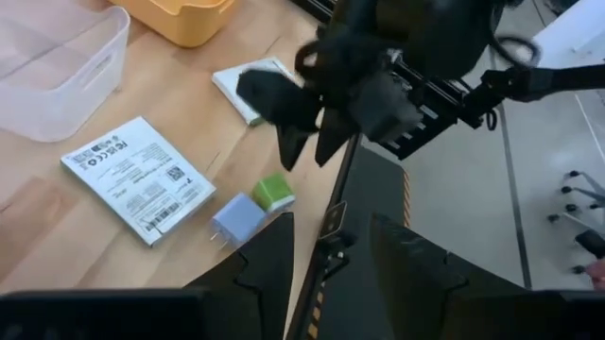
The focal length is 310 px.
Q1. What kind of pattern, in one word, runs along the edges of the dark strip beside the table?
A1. Stripes

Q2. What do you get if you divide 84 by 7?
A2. It's 12.

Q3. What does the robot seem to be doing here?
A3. It seems to be picking up or sorting small items on a table.

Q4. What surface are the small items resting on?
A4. They are resting on a light wooden tabletop.

Q5. Estimate how far from the lens the white printed packet @ (x=140, y=178) is.
A5. 28.7 cm

